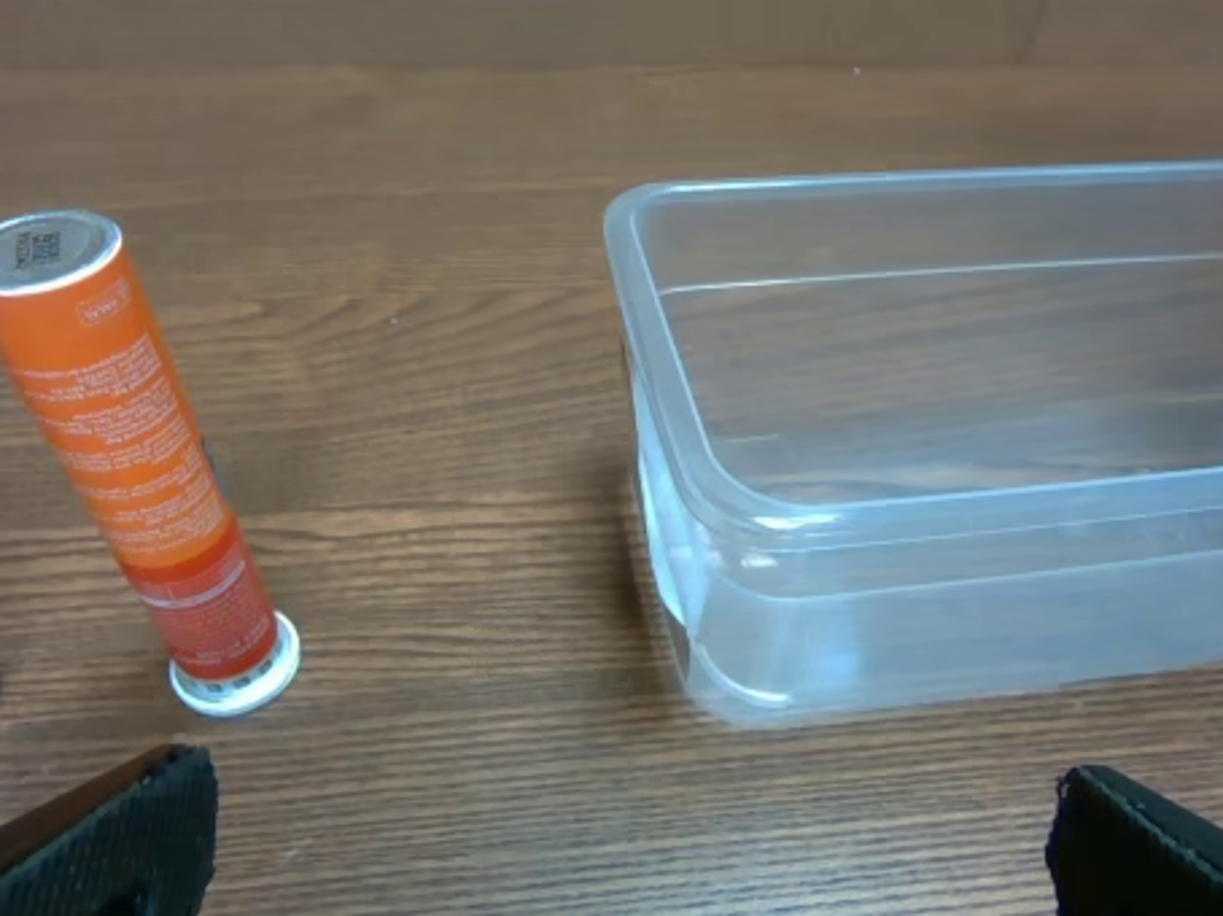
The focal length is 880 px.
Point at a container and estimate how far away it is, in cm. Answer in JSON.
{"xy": [1038, 459], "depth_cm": 32.4}
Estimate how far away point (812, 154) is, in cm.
48.7
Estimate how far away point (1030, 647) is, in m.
0.237
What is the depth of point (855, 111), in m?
0.530
